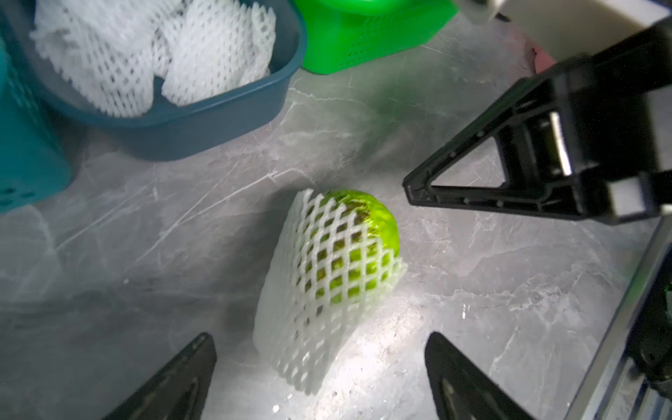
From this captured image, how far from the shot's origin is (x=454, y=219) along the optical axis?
0.24m

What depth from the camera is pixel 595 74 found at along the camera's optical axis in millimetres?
98

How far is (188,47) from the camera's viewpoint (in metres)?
0.18

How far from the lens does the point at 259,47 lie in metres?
0.18

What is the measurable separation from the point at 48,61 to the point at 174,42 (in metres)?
0.08

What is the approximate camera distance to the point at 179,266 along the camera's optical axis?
0.560 feet

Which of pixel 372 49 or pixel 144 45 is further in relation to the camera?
pixel 372 49

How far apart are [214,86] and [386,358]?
0.25 m

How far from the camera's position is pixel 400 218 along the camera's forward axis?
228 millimetres

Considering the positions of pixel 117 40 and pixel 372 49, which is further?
pixel 372 49

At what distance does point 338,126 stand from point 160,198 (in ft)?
0.55

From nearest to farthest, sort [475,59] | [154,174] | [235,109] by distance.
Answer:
[235,109] → [154,174] → [475,59]

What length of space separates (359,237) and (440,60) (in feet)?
0.98

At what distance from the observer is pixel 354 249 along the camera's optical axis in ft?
0.43

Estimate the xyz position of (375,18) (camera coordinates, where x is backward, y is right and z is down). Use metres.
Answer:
(-0.190, 0.042, -0.147)

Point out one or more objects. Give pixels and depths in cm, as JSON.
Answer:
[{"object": "dark tub", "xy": [218, 123], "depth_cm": 16.4}, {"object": "half-sleeved custard apple", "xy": [364, 225], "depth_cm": 13.3}]

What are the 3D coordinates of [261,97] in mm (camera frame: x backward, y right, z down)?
(-165, -44, -75)

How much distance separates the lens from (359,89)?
258 millimetres
